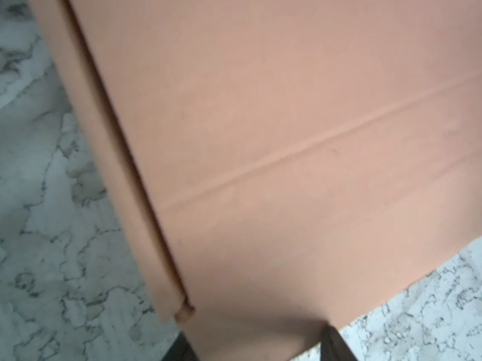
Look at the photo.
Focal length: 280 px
Q: How much approach distance remains between the fingertips and the cardboard at (323, 68)?
[a] 1.0 inches
[b] 0.6 inches
A: [b] 0.6 inches
Q: Looking at the image, how far left or right of the fingertips is the cardboard at (323, 68)?
A: 0.7 inches to the right
Q: you need to point at the cardboard at (323, 68) - up or down in your camera picture?
[a] up
[b] down
A: [a] up
